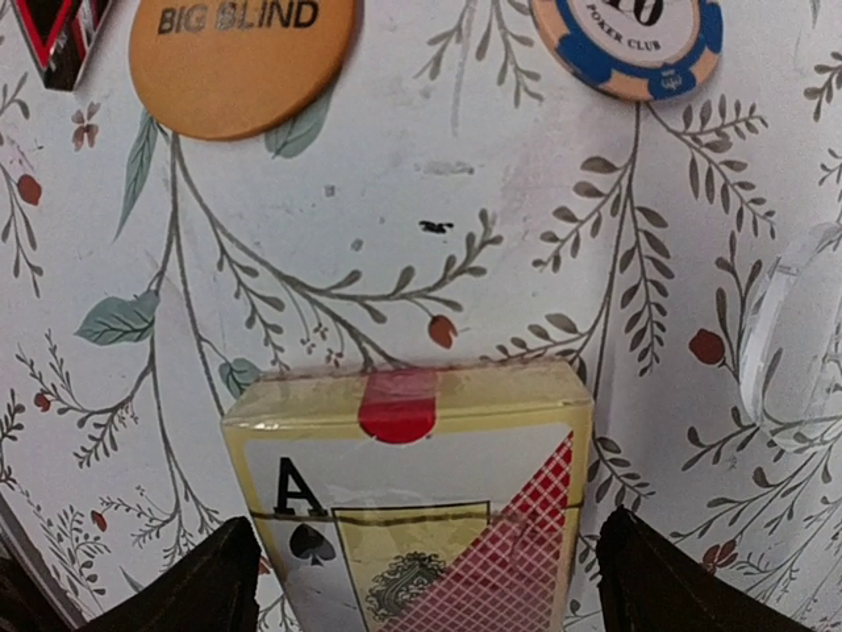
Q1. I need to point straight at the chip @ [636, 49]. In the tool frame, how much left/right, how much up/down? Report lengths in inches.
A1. right by 1.5 in / up by 4.0 in

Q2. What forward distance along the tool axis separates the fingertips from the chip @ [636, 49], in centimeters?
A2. 1.7 cm

